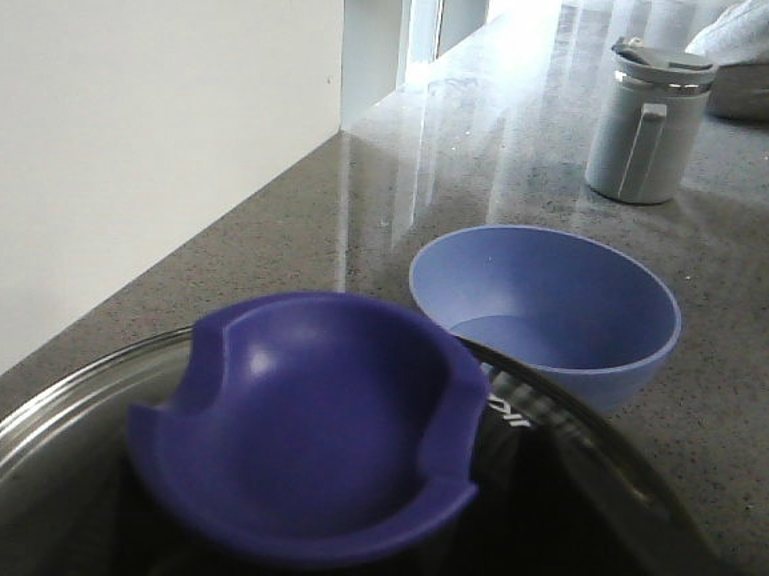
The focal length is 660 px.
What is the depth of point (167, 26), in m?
0.436
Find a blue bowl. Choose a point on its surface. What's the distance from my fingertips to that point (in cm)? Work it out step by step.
Where the fingertips would meet: pixel (343, 469), depth ≈ 11.6 cm
Blue bowl: pixel (553, 299), depth ≈ 44.1 cm
Forward = object depth - fingertip depth = 44.1 - 11.6 = 32.5 cm
Right of the fingertips ≈ 14.0 cm
Down from the fingertips ≈ -2.2 cm
Straight-line distance = sqrt(forward^2 + right^2 + down^2) = sqrt(32.5^2 + 14.0^2 + (-2.2)^2) = 35.5 cm
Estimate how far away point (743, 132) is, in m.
0.799
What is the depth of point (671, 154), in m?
0.584
